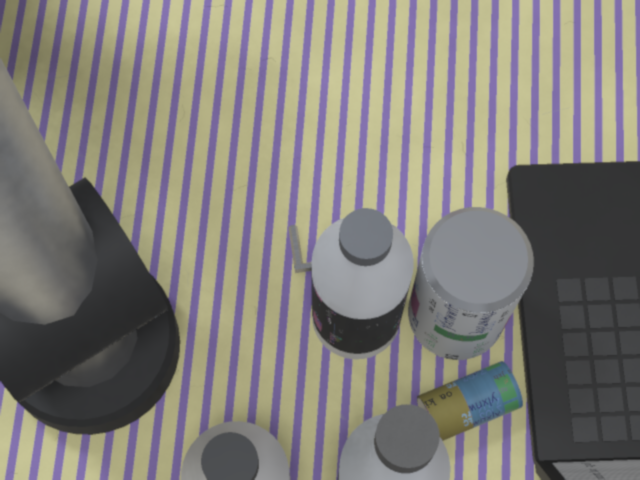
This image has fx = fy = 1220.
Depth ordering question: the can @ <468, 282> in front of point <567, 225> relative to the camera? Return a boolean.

True

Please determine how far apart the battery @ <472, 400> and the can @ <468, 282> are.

10.3 cm.

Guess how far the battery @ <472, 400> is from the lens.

77.7 cm.

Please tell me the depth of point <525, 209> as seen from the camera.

84.4 cm.

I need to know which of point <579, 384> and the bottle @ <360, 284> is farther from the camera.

Point <579, 384>.

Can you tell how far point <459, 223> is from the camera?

72.2 cm.

